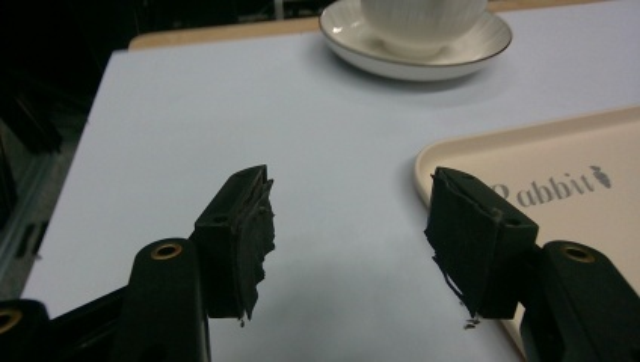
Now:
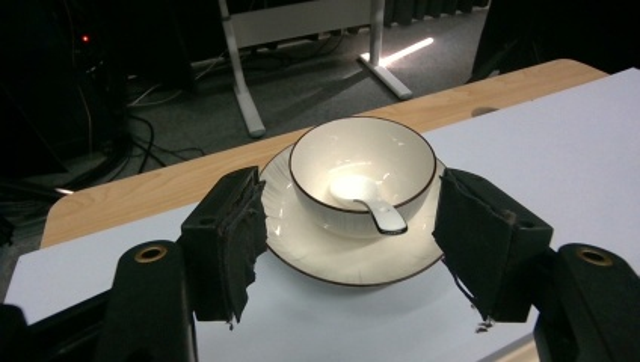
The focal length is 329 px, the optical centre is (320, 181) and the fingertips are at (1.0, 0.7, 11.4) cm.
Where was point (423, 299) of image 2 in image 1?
[479, 96]
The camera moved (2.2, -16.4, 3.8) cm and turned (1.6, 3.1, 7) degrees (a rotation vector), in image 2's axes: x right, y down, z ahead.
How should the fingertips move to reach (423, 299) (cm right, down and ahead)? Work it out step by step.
Match in image 1: (479, 96)
Lens distortion: small
With the camera's turn undone = (479, 96) rotated by (-1.6, -3.1, -7) degrees = (446, 91)
Shift in y = 91 - 299 = -208 px
Pixels from centre = 91 - 181 = -90 px
Depth = (focal length * move down - pixels from centre * move ahead) / shift = (329 * (-16.4) - (-90) * 3.8) / (-208) = (-5395.6 - (-342)) / (-208) = -5053.6 / (-208) = 24.3 cm
Right of the camera = (x - centre x) * depth / focal length = (423 - 320) * 24.3 / 329 = 7.6 cm
Down from the camera = (y - centre y) * depth / focal length = (299 - 181) * 24.3 / 329 = 8.7 cm
From the fingertips = (right, down, depth) - fingertips = (7.6, 8.7, 24.3) - (1.0, 0.7, 11.4) = (6.6, 8.0, 12.9) cm
Between the fingers? no
